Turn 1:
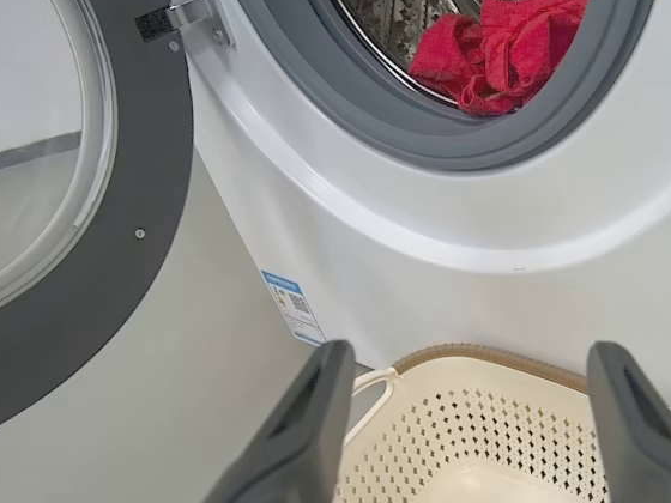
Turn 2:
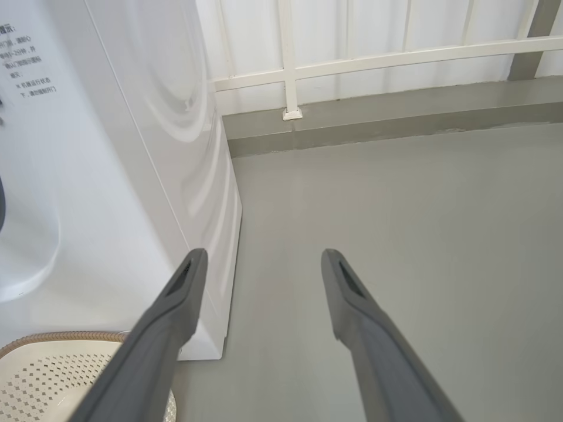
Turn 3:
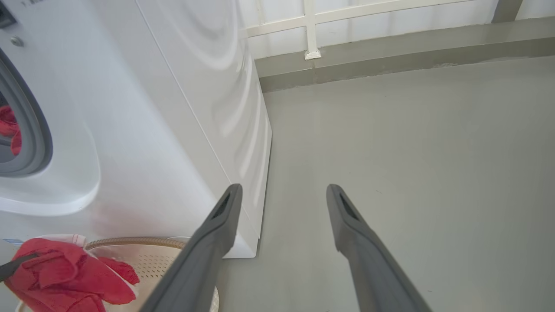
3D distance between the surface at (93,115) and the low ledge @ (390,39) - 1.306 metres.
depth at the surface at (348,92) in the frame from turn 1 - 0.522 metres.
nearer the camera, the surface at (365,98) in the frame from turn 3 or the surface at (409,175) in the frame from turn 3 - The surface at (409,175) in the frame from turn 3.
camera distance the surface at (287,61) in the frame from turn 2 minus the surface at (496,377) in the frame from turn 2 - 0.674 metres.
